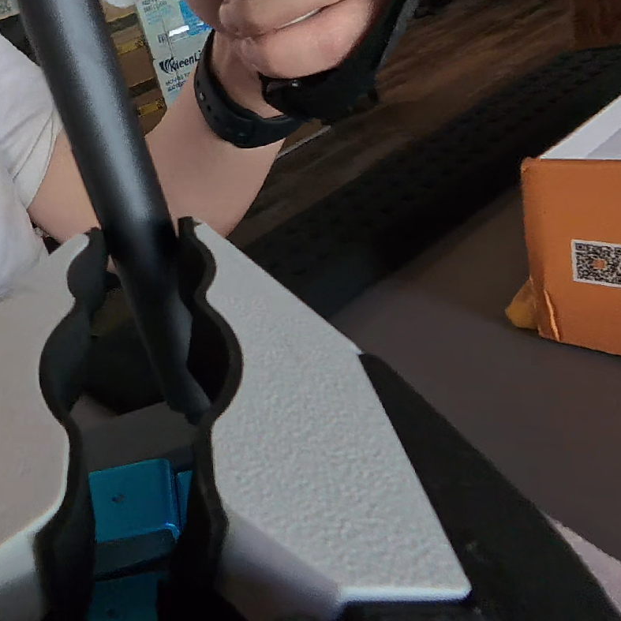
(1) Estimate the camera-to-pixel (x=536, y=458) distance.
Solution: 0.261 metres
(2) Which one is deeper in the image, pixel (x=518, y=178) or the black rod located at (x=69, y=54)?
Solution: pixel (x=518, y=178)
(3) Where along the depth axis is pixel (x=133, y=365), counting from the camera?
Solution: 0.325 metres
